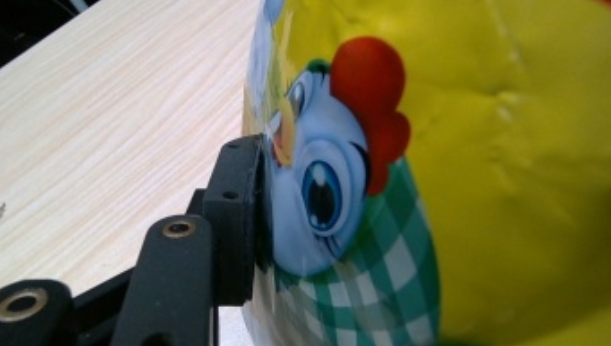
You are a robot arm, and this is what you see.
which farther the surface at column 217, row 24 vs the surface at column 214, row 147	surface at column 217, row 24
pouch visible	1
